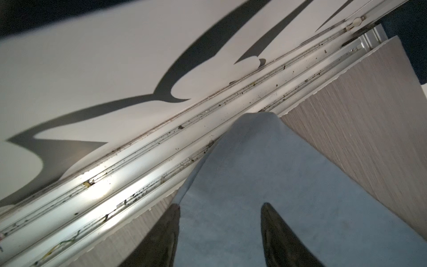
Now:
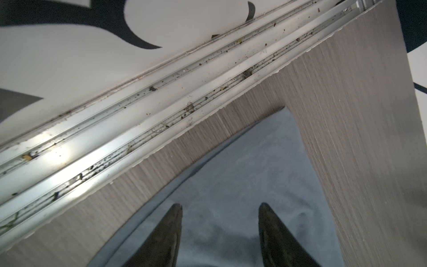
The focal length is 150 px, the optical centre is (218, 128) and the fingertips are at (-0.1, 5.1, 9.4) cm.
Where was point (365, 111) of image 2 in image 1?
[380, 145]
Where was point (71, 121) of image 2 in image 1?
[120, 156]
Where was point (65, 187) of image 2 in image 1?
[113, 210]
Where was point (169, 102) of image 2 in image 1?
[194, 139]
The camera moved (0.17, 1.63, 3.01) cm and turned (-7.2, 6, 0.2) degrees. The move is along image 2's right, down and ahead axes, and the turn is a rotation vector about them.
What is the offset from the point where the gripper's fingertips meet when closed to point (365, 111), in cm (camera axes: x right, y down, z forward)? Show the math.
In image 1: (380, 145)
Lens distortion: small
Without the rotation = (380, 145) rotated by (7.2, -6, -0.2) degrees = (349, 125)
Disparity in x = 349 − 365 = -16 px
Pixels from centre = 349 − 218 = 131 px
Depth = (focal length × move right − pixels from centre × move ahead) ÷ disparity = (150 × 0.17 − 131 × 3.01) ÷ (-16) = (25.5 − 394.31) ÷ (-16) = -368.81 ÷ (-16) = 23.1 cm
Right of the camera ≈ 22.7 cm
Down from the camera ≈ -2.3 cm
Offset = (right, down, depth) − fingertips = (22.7, -2.3, 23.1) − (-0.1, 5.1, 9.4) = (22.8, -7.4, 13.7) cm
Would the fingertips close on that exact spot? no
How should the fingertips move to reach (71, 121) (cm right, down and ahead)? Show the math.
In image 1: (120, 156)
Lens distortion: small
Without the rotation = (120, 156) rotated by (7.2, -6, -0.2) degrees = (98, 139)
Disparity in x = 98 − 71 = 27 px
Pixels from centre = 98 − 218 = -120 px
Depth = (focal length × move right − pixels from centre × move ahead) ÷ disparity = (150 × 0.17 − (-120) × 3.01) ÷ 27 = (25.5 − (-361.2)) ÷ 27 = 386.7 ÷ 27 = 14.3 cm
Right of the camera = (x − centre x) × depth ÷ focal length = (71 − 218) × 14.3 ÷ 150 = -14.0 cm
Down from the camera = (y − centre y) × depth ÷ focal length = (121 − 128) × 14.3 ÷ 150 = -0.7 cm
Offset = (right, down, depth) − fingertips = (-14.0, -0.7, 14.3) − (-0.1, 5.1, 9.4) = (-13.9, -5.8, 4.9) cm
Would the fingertips close on that exact spot? no
